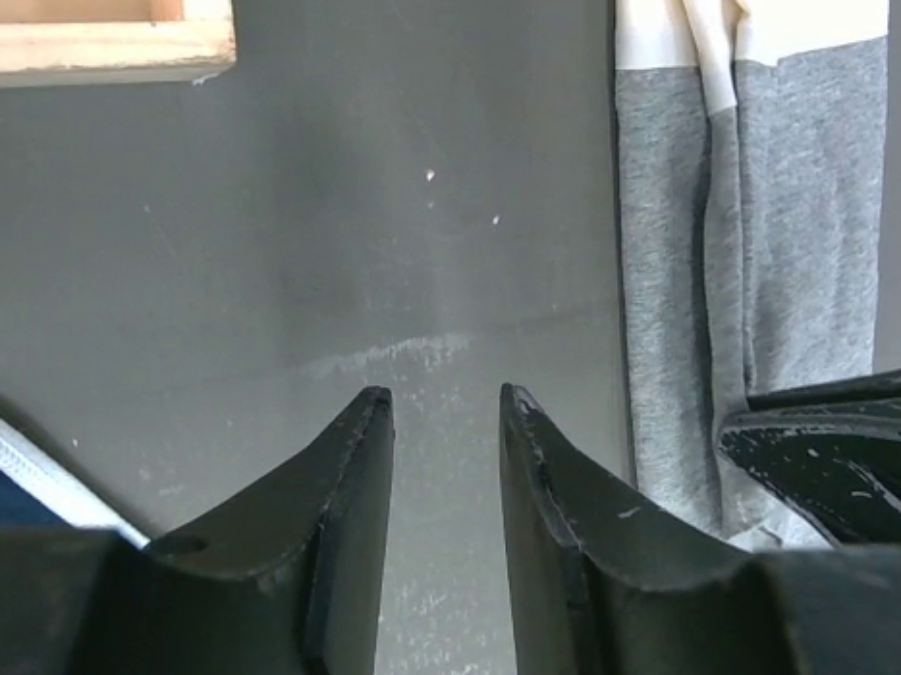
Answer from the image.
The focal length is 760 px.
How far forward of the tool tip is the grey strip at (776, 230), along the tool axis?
To be level with the grey strip at (776, 230), the gripper must still advance 0.071 meters.

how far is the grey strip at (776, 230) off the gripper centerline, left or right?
The left-right offset of the grey strip at (776, 230) with respect to the end effector is 0.093 meters right.

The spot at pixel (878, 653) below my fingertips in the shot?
Yes.

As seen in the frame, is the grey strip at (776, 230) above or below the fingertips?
In the frame, the grey strip at (776, 230) is above the fingertips.

